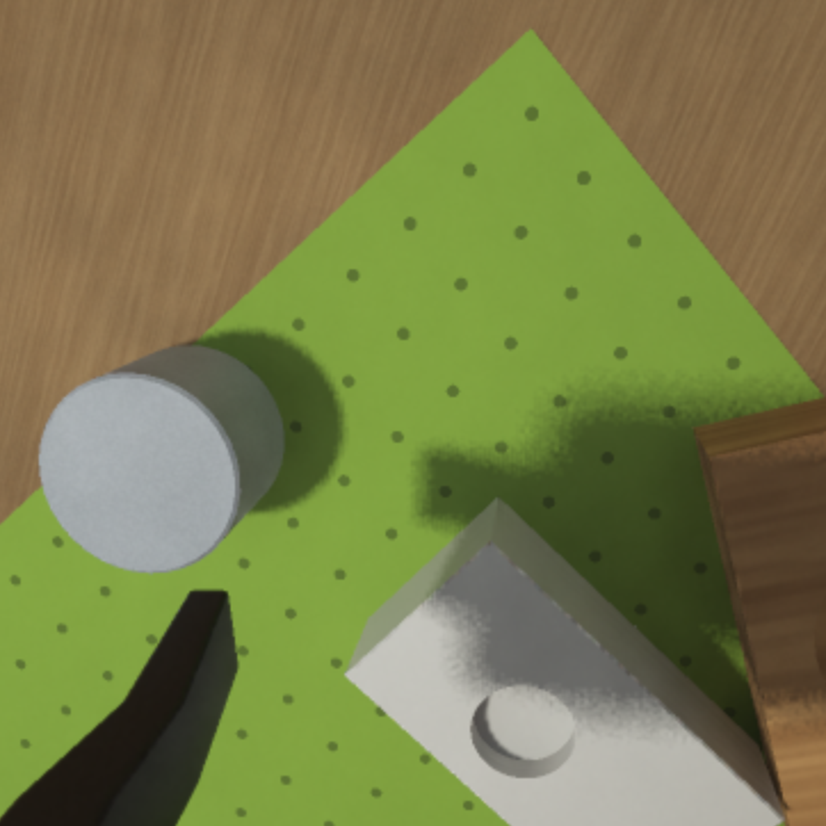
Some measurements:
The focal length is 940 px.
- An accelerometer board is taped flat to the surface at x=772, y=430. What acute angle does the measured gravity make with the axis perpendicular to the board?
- 90 degrees
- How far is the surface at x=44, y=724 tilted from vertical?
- 90 degrees
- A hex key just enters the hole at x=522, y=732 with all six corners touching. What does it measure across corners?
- 0.021 m
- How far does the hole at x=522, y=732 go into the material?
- 0.006 m
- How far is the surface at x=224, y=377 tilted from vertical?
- 0 degrees
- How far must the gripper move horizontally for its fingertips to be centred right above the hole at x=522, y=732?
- 0.039 m
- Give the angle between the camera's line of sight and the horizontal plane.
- 74 degrees
